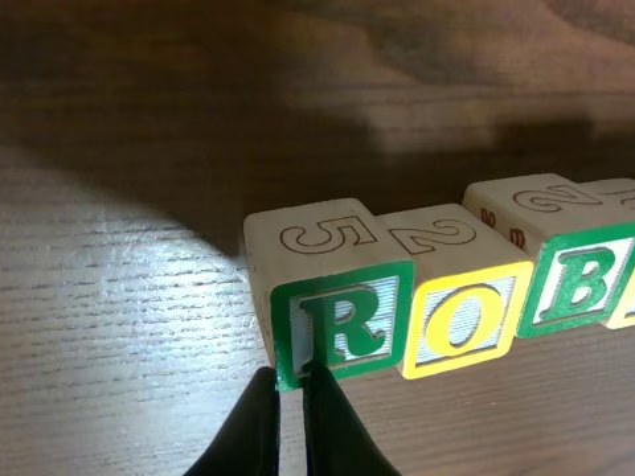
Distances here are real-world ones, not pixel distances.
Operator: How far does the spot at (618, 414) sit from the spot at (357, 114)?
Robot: about 21.7 cm
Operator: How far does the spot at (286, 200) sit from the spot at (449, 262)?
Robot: about 4.0 cm
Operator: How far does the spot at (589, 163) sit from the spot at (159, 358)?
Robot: about 13.6 cm
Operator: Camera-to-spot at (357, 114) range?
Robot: about 10.0 cm
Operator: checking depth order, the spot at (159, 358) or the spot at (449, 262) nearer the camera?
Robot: the spot at (449, 262)
